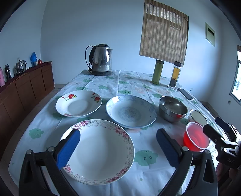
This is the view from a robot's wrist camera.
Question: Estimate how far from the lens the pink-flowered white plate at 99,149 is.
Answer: I'd say 7.8 in.

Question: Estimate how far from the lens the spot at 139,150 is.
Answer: I'd say 8.1 in.

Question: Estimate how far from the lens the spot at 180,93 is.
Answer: I'd say 21.9 in.

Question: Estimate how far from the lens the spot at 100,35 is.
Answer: I'd say 56.9 in.

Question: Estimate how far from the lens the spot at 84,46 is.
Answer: I'd say 61.9 in.

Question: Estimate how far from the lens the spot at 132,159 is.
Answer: I'd say 6.3 in.

